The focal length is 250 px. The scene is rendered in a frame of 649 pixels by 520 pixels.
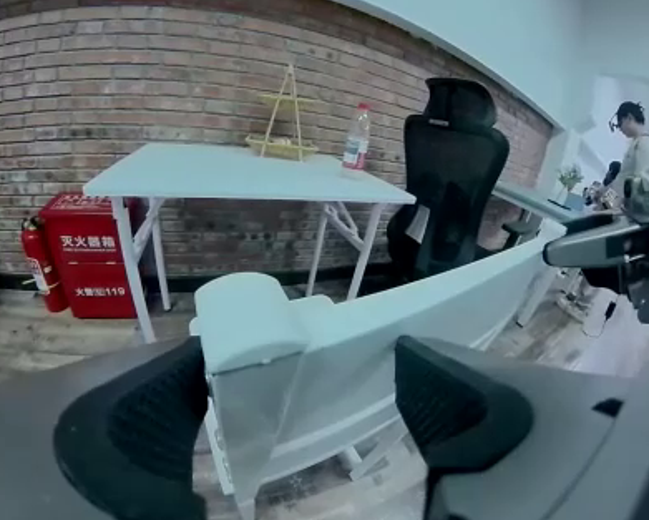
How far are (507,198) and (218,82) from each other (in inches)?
70.36

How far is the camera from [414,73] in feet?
3.415

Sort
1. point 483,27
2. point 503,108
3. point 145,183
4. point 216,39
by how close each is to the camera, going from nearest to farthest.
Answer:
point 145,183 < point 216,39 < point 483,27 < point 503,108

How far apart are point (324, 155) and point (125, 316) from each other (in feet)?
3.816

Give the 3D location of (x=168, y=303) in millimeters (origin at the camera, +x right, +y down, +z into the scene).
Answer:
(-707, 220, 1042)

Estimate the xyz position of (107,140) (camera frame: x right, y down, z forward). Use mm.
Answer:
(-837, -432, 690)

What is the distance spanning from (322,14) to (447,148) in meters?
0.757

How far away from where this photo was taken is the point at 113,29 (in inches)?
18.76

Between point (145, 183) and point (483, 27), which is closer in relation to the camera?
point (145, 183)

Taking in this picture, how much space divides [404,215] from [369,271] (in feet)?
1.911

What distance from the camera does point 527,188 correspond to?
1.775m

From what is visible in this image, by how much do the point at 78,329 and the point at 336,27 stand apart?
5.633 ft

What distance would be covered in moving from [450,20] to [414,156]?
2.421 feet

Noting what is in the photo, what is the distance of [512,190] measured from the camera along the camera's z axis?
144.7 cm

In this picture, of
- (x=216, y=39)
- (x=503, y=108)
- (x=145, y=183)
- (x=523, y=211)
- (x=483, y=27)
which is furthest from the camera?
(x=523, y=211)

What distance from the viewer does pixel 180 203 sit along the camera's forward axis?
0.951 meters

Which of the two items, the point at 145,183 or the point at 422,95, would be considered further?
the point at 422,95

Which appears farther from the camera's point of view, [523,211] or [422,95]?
[523,211]

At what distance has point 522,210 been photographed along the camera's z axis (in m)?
2.214

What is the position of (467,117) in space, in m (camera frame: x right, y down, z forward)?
(0.512, -0.475, 0.734)

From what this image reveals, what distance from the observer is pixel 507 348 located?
4.248 feet

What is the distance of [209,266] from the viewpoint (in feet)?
3.860

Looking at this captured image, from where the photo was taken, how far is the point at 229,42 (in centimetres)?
68.4
